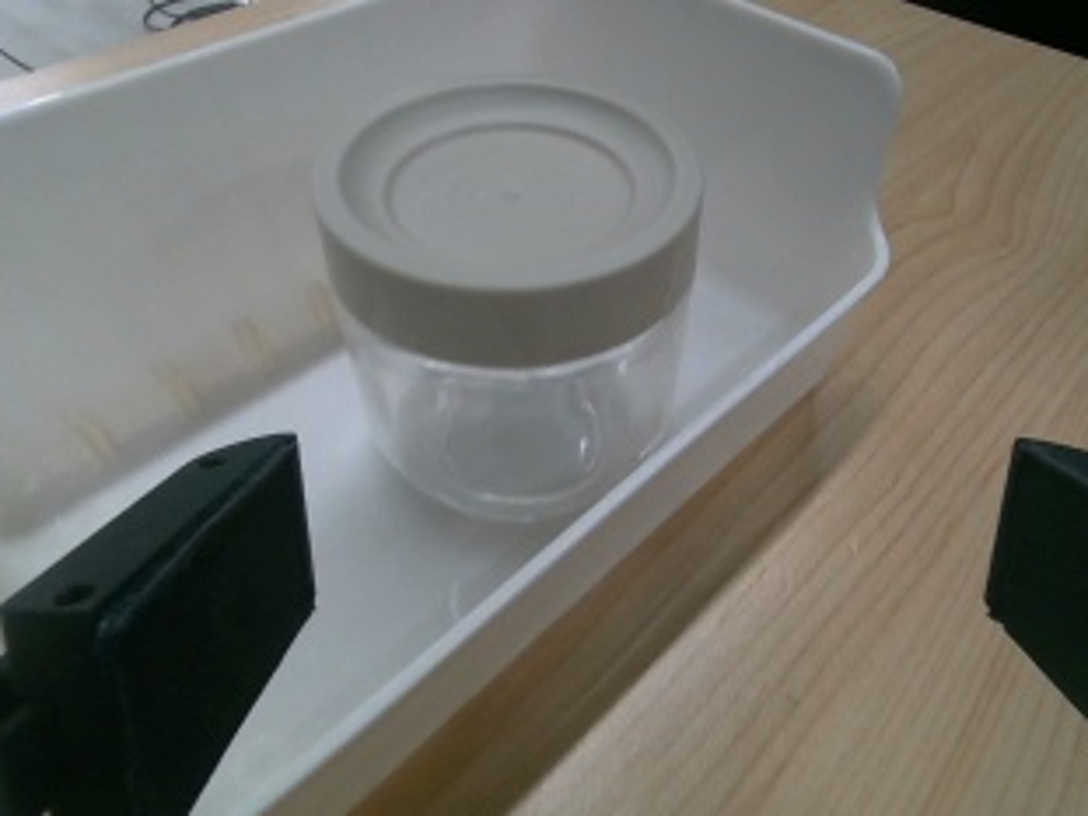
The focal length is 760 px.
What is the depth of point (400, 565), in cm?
19.6
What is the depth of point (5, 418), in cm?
18.6
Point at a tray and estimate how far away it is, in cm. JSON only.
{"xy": [92, 330], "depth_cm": 19.3}
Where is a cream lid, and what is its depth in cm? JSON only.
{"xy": [509, 194], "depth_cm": 15.8}
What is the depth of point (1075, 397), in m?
0.240
